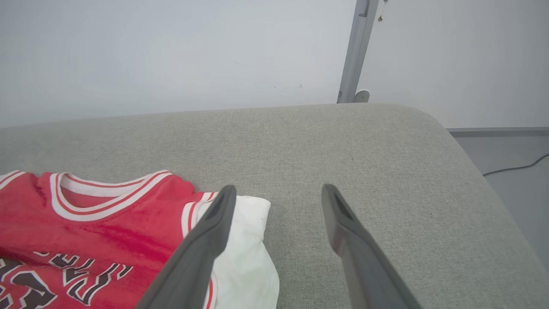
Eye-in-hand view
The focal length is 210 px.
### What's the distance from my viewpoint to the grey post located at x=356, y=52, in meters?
Around 0.536 m.

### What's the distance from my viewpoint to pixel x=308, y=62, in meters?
Around 0.501 m.

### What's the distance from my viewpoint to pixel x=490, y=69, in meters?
Around 0.587 m.

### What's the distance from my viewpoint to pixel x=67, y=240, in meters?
Around 0.220 m.

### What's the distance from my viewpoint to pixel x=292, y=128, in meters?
Around 0.355 m.

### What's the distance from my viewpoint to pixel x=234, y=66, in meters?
Around 0.498 m.

